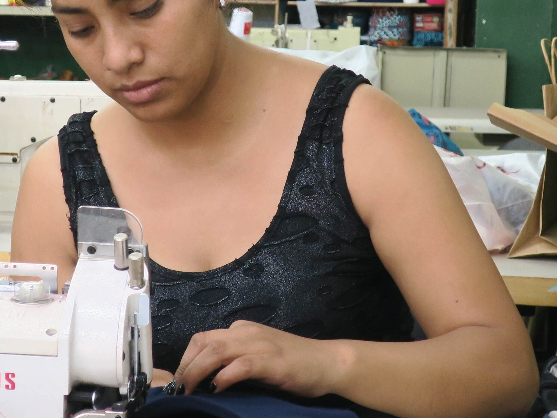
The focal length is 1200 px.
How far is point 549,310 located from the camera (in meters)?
2.91

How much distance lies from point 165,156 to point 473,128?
94.4 inches

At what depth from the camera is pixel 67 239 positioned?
1.55m

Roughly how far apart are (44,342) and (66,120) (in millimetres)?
1581

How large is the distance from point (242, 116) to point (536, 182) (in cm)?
148

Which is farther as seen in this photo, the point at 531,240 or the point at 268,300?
the point at 531,240

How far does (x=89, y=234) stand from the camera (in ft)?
3.53

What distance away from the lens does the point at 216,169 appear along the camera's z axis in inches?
57.8

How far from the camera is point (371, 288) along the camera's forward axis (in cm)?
148

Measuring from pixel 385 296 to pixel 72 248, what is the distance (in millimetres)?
409

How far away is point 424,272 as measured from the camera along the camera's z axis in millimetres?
1373

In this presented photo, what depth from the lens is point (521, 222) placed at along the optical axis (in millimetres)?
2661

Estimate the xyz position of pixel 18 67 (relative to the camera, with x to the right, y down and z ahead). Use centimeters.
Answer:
(-147, -80, 674)

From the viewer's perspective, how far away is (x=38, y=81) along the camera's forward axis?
2615mm

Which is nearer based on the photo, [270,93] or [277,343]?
[277,343]

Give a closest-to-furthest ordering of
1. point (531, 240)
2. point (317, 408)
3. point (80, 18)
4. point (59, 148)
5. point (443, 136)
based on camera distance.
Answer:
point (317, 408) → point (80, 18) → point (59, 148) → point (531, 240) → point (443, 136)

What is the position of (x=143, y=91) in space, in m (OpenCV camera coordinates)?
(-0.15, -0.13, 1.32)

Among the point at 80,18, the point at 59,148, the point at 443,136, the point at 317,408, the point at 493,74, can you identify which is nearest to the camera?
the point at 317,408

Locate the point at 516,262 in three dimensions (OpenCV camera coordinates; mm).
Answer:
(483, 109, 2466)

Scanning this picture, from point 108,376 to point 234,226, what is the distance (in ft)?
1.47

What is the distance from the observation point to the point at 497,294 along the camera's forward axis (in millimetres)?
1369

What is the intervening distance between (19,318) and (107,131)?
59cm

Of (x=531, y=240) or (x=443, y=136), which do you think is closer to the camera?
(x=531, y=240)
